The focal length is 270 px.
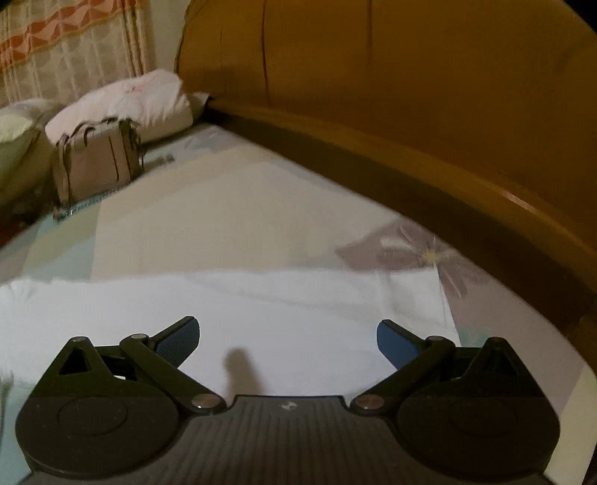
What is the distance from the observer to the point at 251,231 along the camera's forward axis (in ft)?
0.914

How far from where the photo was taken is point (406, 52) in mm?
185

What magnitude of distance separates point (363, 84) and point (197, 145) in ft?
1.376

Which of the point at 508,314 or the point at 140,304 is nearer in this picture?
the point at 508,314

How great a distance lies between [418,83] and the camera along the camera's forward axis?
19.2 cm

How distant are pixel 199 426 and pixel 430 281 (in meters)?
0.190

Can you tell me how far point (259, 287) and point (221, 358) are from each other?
6.4 centimetres

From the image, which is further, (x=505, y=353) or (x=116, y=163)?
(x=116, y=163)

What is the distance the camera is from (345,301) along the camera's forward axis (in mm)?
187

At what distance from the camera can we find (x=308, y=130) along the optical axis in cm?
33.9

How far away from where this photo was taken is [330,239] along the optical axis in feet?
0.822

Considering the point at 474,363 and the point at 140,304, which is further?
the point at 140,304

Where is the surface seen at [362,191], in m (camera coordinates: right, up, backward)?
(0.084, 0.074, -0.302)

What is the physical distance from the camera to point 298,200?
31.5 centimetres

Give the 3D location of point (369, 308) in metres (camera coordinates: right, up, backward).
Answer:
(0.054, -0.034, -0.178)

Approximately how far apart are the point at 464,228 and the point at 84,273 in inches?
15.71

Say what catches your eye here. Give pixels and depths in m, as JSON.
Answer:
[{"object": "curved wooden headboard", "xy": [410, 93], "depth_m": 0.204}]

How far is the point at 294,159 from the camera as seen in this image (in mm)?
405
